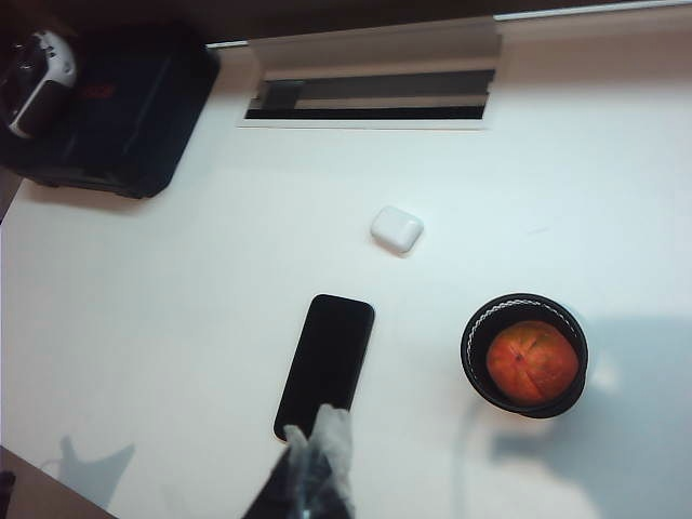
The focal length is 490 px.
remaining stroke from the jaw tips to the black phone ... 344 mm
